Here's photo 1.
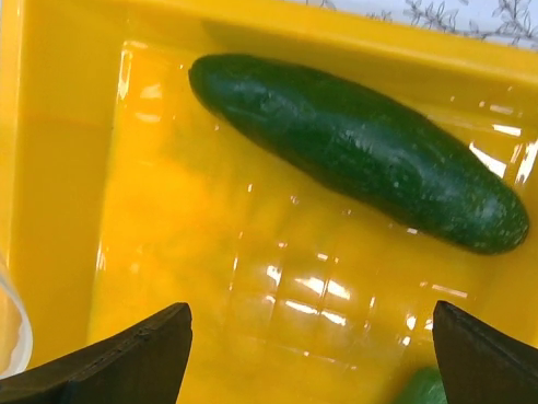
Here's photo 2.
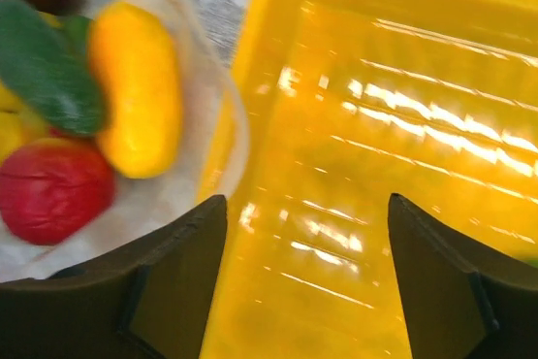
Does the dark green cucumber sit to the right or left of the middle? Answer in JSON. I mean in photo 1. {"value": "right"}
